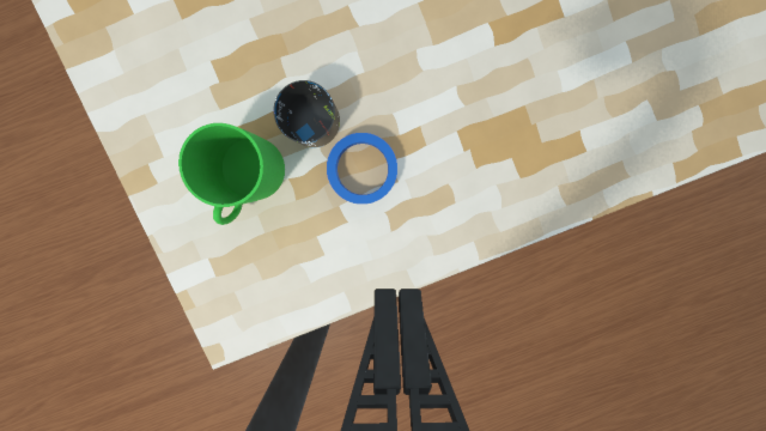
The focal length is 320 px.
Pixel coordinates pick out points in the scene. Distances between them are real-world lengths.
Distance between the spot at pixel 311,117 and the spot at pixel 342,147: 2.7 inches
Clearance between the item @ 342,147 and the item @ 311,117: 0.4 inches
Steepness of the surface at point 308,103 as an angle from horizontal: 0°
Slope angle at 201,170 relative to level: 89°
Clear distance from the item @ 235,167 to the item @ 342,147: 2.5 inches
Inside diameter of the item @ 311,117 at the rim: 3.0 inches
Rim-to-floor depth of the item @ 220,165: 3.8 inches
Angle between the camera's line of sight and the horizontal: 84°
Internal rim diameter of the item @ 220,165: 3.6 inches
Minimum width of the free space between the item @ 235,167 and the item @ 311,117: 1.0 inches
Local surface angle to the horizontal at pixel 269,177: 89°
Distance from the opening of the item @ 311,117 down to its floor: 2.3 inches
